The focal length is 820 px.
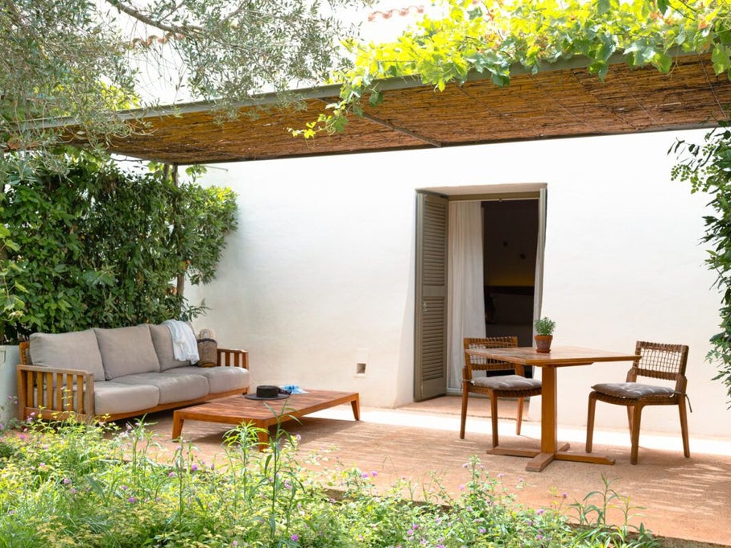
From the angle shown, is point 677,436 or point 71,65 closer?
point 71,65

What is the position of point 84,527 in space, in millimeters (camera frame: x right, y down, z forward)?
(-1228, 1110, 3594)

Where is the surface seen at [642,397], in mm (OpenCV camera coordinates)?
(1962, 871, 5743)

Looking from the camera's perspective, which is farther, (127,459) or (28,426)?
(28,426)

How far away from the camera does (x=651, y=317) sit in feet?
24.3

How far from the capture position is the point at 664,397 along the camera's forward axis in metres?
5.80

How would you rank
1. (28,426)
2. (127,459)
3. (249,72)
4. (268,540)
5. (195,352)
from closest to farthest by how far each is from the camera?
1. (268,540)
2. (249,72)
3. (127,459)
4. (28,426)
5. (195,352)

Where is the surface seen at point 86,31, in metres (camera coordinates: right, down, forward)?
(-1.39, -1.21, 4.09)

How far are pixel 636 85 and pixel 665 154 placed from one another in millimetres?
2835

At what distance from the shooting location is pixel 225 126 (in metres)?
6.09

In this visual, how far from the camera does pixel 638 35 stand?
4065 mm

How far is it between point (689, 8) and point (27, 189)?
5.48m

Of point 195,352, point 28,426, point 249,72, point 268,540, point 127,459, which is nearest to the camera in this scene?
point 268,540

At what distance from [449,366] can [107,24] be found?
19.9 ft

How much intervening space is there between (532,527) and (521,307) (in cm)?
754

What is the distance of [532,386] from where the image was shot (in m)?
6.34

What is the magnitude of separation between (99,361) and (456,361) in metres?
4.01

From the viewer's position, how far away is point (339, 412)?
8.26 metres

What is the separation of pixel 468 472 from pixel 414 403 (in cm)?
325

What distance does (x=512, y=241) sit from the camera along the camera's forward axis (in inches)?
445

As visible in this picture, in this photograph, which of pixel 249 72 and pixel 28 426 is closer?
pixel 249 72

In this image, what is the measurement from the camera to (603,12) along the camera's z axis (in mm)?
4064

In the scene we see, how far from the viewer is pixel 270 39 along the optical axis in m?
4.37
